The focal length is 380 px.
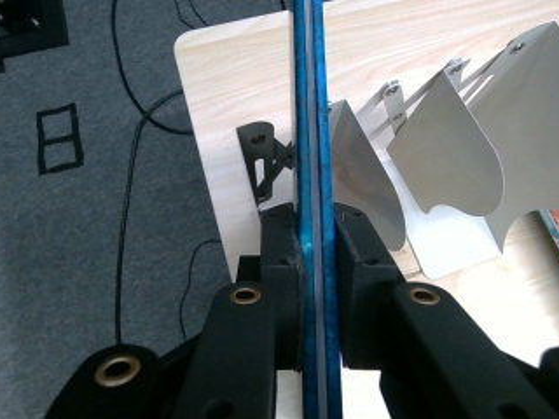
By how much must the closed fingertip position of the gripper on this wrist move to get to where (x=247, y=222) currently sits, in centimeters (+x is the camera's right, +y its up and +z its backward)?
(-4.2, -0.6, -27.0)

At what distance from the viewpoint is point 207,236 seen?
1.014m

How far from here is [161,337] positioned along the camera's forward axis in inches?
37.00

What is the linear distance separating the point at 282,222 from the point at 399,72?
40.2cm

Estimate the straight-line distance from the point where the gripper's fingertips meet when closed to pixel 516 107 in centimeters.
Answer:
28.1

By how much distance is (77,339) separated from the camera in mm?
933

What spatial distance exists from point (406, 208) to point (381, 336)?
334mm

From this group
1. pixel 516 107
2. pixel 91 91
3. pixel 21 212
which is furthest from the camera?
pixel 91 91

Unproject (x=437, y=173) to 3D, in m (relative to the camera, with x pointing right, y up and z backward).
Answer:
(0.133, 0.030, -0.319)

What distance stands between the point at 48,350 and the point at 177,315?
32.3cm

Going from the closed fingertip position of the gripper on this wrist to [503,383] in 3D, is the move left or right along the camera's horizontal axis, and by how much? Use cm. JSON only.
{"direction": "right", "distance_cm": 2.1}

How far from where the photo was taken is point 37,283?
3.172 feet

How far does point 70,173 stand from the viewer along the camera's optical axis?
1.053 meters

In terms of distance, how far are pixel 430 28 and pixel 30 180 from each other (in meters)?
1.062

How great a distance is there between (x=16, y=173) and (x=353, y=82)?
40.33 inches

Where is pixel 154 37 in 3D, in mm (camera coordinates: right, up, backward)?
(-394, 542, -1187)

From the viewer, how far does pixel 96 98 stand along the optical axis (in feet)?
3.677

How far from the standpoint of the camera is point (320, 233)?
0.299ft

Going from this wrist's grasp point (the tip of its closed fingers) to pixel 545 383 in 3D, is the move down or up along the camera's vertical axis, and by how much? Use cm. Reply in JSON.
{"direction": "down", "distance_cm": 1.9}

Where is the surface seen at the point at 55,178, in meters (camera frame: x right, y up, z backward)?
(-0.625, 0.085, -1.047)

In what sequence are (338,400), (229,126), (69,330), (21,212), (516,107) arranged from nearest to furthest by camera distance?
(338,400), (516,107), (229,126), (69,330), (21,212)

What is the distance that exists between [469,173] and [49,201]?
3.523 feet

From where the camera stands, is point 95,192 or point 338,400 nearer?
point 338,400

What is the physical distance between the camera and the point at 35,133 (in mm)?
1083

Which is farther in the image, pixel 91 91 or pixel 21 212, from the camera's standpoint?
pixel 91 91

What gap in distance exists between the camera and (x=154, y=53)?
1171 millimetres

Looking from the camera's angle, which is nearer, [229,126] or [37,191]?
[229,126]
